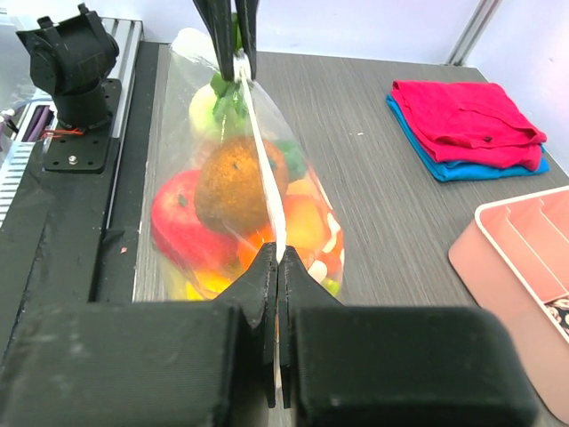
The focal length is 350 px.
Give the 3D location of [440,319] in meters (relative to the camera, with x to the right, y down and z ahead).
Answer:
(0.015, 0.011, 0.035)

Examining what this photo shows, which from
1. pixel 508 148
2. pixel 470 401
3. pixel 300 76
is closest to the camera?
pixel 470 401

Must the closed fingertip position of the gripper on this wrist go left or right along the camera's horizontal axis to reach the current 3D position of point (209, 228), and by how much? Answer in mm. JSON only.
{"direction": "left", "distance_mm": 43}

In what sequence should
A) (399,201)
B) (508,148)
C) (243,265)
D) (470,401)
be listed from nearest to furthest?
1. (470,401)
2. (243,265)
3. (399,201)
4. (508,148)

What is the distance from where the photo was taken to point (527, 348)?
0.36 meters

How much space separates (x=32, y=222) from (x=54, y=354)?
441 millimetres

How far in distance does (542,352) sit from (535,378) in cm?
3.7

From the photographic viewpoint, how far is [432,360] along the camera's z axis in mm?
32

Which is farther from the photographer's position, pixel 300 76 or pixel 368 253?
pixel 300 76

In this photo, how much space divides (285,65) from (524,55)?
47.6 cm

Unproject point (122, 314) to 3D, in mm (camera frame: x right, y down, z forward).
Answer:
(-16, 10, 35)

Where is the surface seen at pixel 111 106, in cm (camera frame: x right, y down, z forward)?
(-25.8, -15.8, 51.2)

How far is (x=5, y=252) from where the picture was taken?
36.1 centimetres

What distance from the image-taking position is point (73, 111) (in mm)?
445

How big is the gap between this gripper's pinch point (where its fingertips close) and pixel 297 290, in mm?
56

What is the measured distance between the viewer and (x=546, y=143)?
64.6 cm

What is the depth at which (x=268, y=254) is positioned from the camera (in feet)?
0.42

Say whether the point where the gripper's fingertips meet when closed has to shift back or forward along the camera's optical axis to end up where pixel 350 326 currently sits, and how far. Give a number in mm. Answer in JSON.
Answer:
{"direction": "back", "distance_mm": 115}

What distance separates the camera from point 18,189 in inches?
16.07

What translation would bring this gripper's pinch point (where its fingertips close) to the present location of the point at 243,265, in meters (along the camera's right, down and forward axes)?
(-0.021, 0.011, 0.046)

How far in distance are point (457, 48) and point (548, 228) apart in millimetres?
570

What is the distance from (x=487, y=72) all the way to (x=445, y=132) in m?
0.36

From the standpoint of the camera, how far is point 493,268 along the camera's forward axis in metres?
0.38

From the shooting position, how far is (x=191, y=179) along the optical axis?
0.22 m

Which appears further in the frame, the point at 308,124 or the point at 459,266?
the point at 308,124

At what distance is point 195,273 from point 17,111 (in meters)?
0.46
